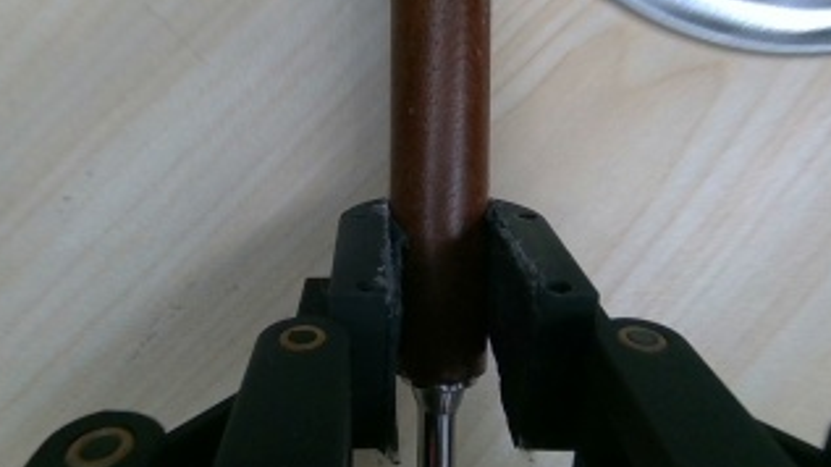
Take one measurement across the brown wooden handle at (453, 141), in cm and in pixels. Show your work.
Actual size ≈ 1.6 cm
Edges: (391, 141), (488, 141)
Size in pixels = 488 - 391 = 97 px
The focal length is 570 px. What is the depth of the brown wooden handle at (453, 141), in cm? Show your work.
Depth = focal length * actual size / size in pixels = 570 * 1.6 / 97 = 9.4 cm
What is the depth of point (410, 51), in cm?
9.2
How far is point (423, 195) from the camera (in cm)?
9.2
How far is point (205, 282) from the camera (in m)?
0.121
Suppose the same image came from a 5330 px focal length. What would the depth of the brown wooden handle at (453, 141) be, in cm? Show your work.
Depth = focal length * actual size / size in pixels = 5330 * 1.6 / 97 = 87.9 cm
